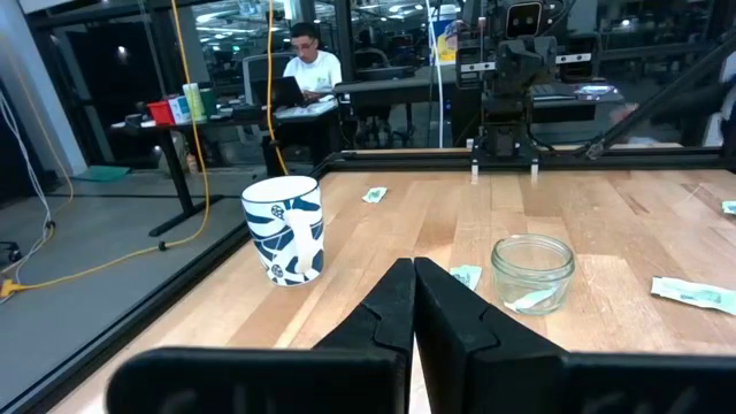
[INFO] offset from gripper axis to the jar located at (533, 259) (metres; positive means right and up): [0.15, -0.12]
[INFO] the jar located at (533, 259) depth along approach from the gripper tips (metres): 0.24
